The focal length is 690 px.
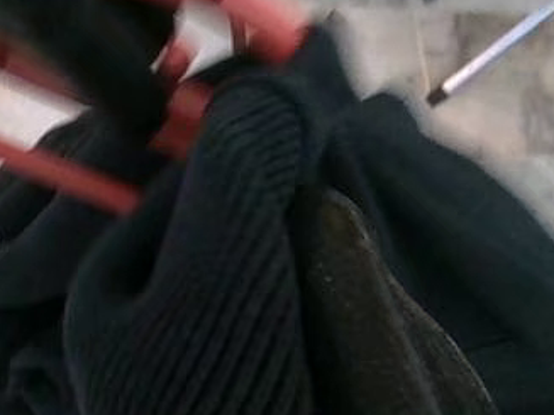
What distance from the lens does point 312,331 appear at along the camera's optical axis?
0.063m

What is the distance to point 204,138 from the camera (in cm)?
7.6

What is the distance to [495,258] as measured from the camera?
0.127m

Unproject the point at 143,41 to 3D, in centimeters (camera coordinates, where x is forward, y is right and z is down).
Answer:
(12.2, -2.4, -2.9)

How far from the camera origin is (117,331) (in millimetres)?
63

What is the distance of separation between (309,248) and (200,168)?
0.014m

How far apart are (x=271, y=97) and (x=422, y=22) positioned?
1265 mm

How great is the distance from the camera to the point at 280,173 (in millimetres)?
72

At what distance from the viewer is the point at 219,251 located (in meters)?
0.064

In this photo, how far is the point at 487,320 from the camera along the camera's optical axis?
0.129 metres

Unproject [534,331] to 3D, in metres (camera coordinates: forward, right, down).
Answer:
(0.127, 0.045, 0.022)

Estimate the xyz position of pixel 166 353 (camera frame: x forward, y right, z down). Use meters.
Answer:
(0.059, -0.010, 0.013)

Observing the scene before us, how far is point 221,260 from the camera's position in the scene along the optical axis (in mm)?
64

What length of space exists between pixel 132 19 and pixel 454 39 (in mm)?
1245

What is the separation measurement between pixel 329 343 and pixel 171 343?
1.4 centimetres

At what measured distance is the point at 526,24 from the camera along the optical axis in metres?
1.132
